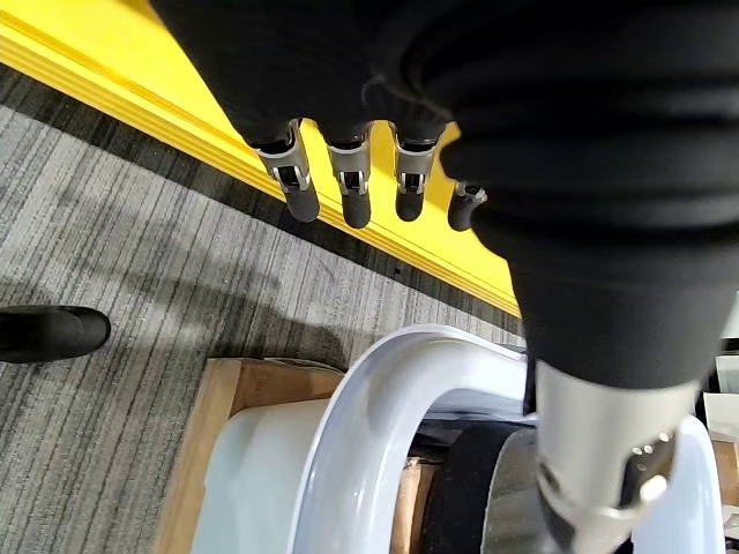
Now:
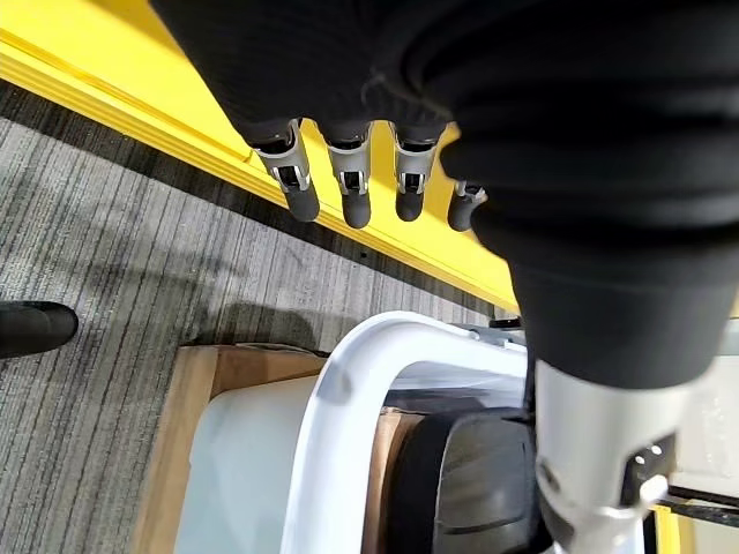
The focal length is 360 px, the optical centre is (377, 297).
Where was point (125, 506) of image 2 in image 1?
[143, 523]
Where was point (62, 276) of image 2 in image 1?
[99, 282]
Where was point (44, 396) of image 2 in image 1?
[72, 403]
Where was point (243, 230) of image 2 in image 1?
[276, 242]
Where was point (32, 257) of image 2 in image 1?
[72, 263]
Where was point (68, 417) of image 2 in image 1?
[94, 425]
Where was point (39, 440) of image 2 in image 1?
[64, 448]
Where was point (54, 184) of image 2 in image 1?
[98, 192]
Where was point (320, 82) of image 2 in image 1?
on the gripper
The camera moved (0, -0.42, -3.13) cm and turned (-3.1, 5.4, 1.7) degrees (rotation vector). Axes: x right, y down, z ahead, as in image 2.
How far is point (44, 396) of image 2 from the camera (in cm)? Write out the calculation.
Match in image 1: (72, 403)
Lens distortion: small
Without the rotation = (72, 403) rotated by (3.1, -5.4, -1.7) degrees = (18, 401)
Shift in x = 18 - 44 = -26 px
Pixels from centre = 18 - 377 = -359 px
Depth = (focal length * move right - pixels from centre * move ahead) / shift = (360 * 0 - (-359) * (-3.13)) / (-26) = (0 - 1123.67) / (-26) = -1123.67 / (-26) = 43.2 cm
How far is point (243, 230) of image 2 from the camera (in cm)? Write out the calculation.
Match in image 1: (276, 242)
Lens distortion: small
Without the rotation = (276, 242) rotated by (3.1, -5.4, -1.7) degrees = (235, 223)
Shift in x = 235 - 243 = -8 px, too small to triangulate
Depth by eye ~ 59.5 cm
